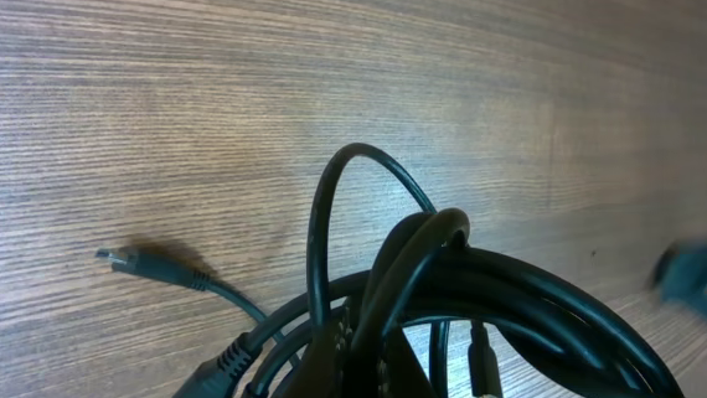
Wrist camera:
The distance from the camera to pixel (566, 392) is 0.39 m.
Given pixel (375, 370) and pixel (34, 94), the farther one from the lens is pixel (34, 94).
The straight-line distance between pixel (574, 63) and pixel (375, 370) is 0.37 m.
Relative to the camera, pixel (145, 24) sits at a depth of 0.19 m.
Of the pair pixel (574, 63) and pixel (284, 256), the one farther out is pixel (574, 63).
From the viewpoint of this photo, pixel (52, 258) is 0.18 m away.
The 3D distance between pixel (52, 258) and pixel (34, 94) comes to 0.07 m.
